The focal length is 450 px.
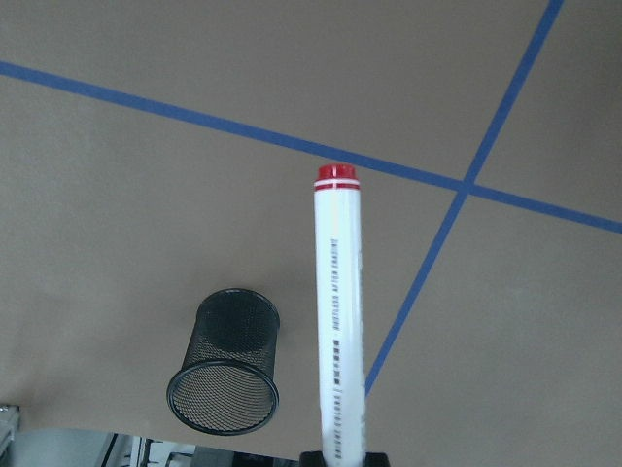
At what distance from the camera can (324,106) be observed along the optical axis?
351mm

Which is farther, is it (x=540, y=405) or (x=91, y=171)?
(x=540, y=405)

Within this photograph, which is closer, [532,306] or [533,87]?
[533,87]

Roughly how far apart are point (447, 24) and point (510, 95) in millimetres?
76

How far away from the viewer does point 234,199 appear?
390 millimetres

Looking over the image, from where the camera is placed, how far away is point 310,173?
379 mm

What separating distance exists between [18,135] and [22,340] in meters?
0.23

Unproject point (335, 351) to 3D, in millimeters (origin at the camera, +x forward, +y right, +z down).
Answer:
(135, 7, 35)

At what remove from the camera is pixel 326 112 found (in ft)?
1.16

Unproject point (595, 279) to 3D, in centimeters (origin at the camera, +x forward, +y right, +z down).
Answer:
(44.0, 27.8, 4.3)

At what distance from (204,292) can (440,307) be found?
23.6 cm

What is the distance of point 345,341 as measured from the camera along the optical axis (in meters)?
0.14

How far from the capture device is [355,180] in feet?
0.45

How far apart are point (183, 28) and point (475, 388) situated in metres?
0.47

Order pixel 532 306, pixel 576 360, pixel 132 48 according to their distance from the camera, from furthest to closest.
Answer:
pixel 576 360 → pixel 532 306 → pixel 132 48

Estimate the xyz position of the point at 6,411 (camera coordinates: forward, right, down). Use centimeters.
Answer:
(50.8, -34.5, 19.9)

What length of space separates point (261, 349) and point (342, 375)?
265 mm

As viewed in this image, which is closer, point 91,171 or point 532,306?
point 91,171

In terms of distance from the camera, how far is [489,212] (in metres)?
0.40

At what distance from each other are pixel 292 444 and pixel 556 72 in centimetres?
48.9

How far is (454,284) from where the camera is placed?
0.44 m

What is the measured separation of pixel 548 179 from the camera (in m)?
0.39

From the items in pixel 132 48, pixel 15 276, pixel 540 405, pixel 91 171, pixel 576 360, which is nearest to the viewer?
pixel 132 48
